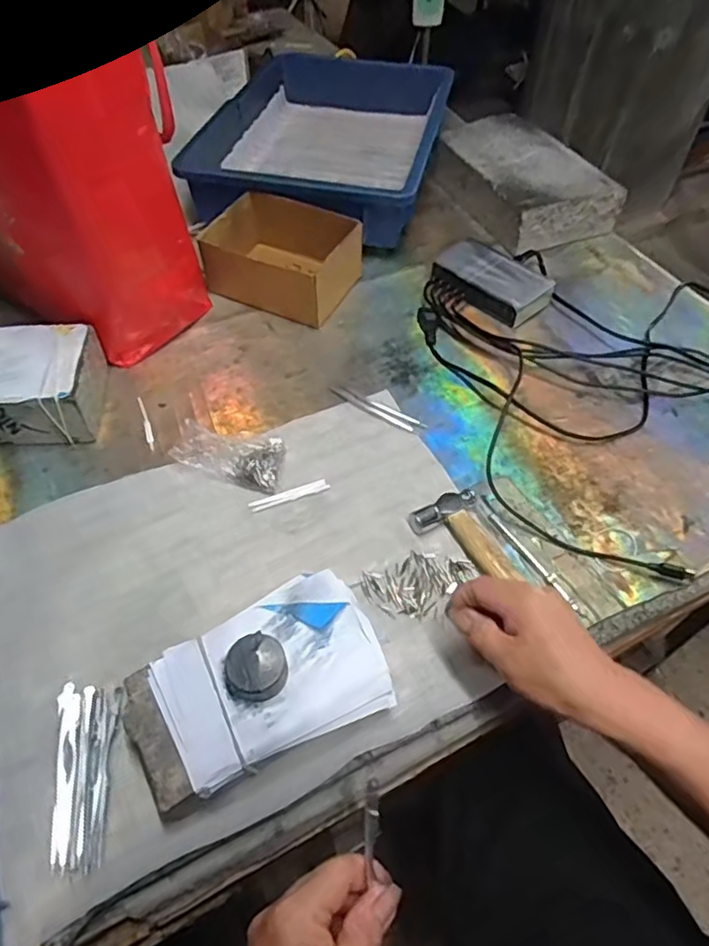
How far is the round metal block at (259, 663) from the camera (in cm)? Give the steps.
Endpoints: (255, 632), (255, 704)
Real size ≈ 4.7 cm
Size in the image = 704 − 632 = 72 px
Focal length ≈ 590 px
Distance from the camera = focal length × real size / size in the image = 590 × 4.7 / 72 = 38.5 cm
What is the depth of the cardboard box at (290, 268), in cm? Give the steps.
Endpoints: (203, 230), (357, 283)
Real size ≈ 18.7 cm
Size in the image = √((357 − 203)² + (283 − 230)²) = 163 px
Distance from the camera = focal length × real size / size in the image = 590 × 18.7 / 163 = 67.7 cm
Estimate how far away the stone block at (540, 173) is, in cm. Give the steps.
Endpoints: (446, 112), (613, 230)
Real size ≈ 27.0 cm
Size in the image = √((613 − 446)² + (230 − 112)²) = 204 px
Distance from the camera = focal length × real size / size in the image = 590 × 27.0 / 204 = 78.1 cm
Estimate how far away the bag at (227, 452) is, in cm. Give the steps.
Endpoints: (168, 452), (278, 483)
Real size ≈ 10.4 cm
Size in the image = √((278 − 168)² + (483 − 452)²) = 114 px
Distance from the camera = focal length × real size / size in the image = 590 × 10.4 / 114 = 53.8 cm
